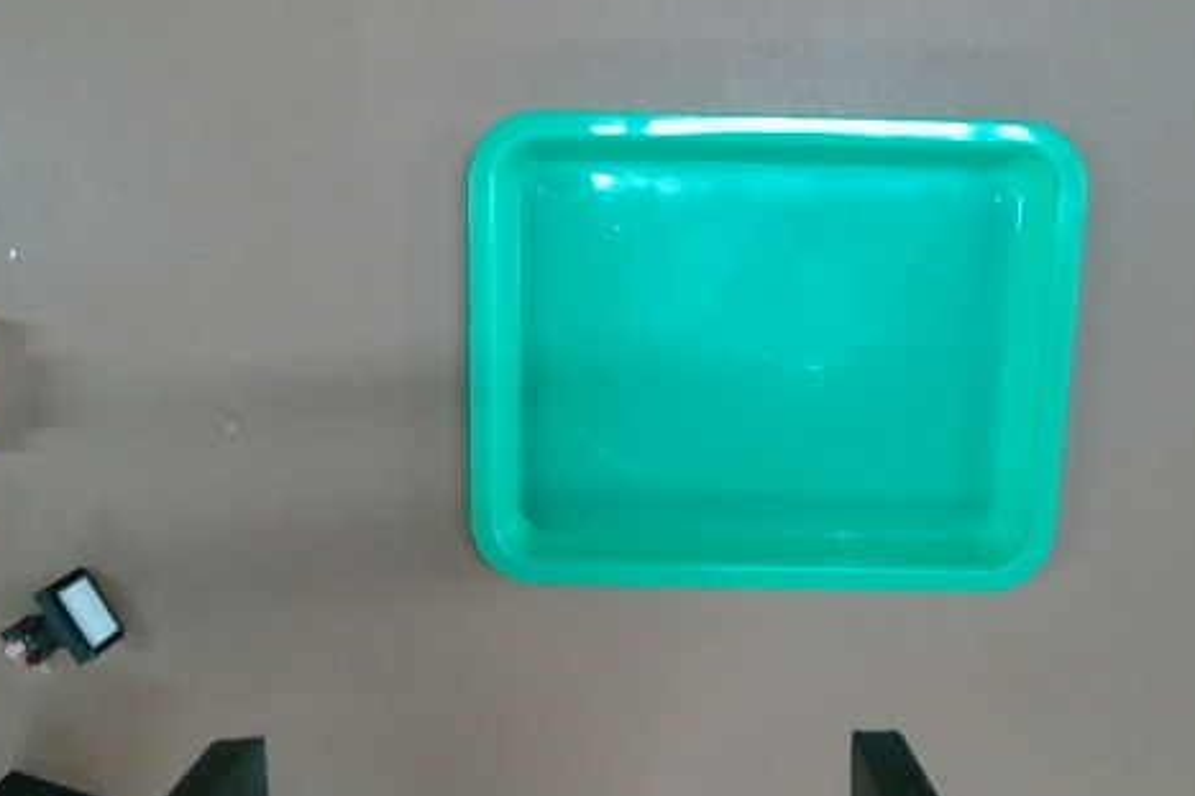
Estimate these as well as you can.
Q1. I'm about to grab the green tray seen at (776, 341). How wide is it?
A1. 33.4 cm

Q2. How far off is the green tray seen at (776, 341) from whoever took this picture?
A2. 57.3 cm

